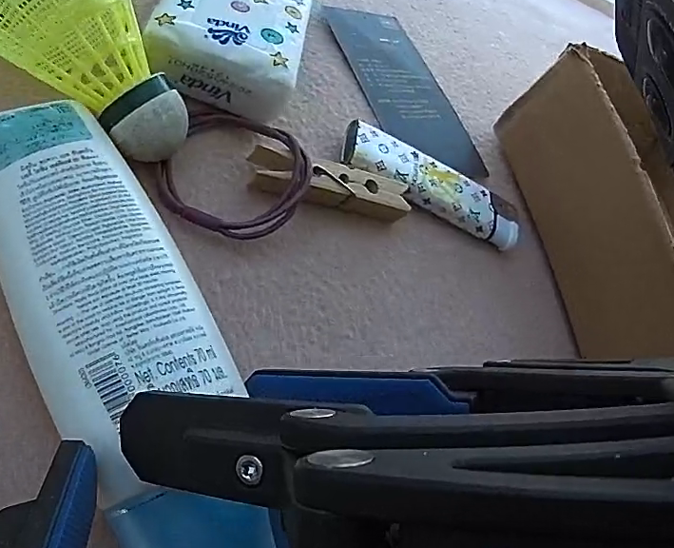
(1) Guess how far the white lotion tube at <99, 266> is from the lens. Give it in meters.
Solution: The z-distance from the camera to the white lotion tube at <99, 266> is 0.127 meters.
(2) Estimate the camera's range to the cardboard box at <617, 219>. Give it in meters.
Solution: Looking through the camera, the cardboard box at <617, 219> is about 0.222 meters away.
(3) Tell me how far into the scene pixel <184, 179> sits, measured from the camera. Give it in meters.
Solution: The distance from the camera to pixel <184, 179> is 0.183 meters.
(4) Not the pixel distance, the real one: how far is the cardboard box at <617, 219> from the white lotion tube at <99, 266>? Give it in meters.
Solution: A straight line from the cardboard box at <617, 219> to the white lotion tube at <99, 266> would be 0.197 meters long.
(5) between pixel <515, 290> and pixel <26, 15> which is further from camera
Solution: When pixel <515, 290> and pixel <26, 15> are compared by camera distance, the farther is pixel <515, 290>.
